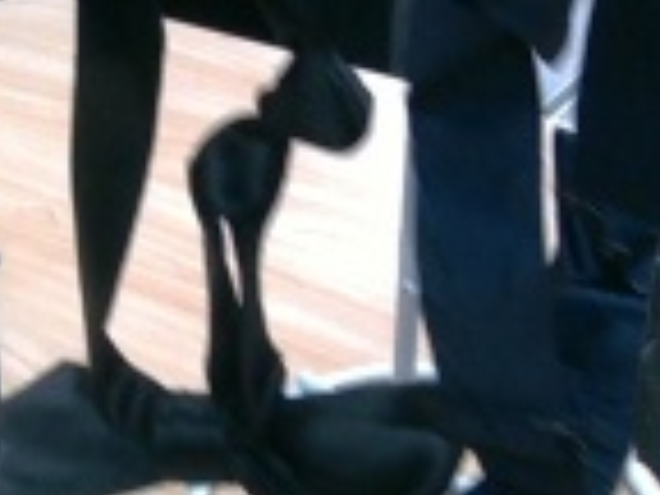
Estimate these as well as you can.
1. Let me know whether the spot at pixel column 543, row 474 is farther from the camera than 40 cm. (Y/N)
N
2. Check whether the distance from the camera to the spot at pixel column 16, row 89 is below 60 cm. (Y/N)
Y
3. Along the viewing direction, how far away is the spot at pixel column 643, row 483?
28.8 cm
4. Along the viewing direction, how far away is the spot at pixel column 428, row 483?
17.2 cm
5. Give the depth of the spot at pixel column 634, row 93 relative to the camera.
14.6 cm
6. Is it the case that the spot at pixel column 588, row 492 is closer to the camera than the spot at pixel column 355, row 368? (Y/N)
Y
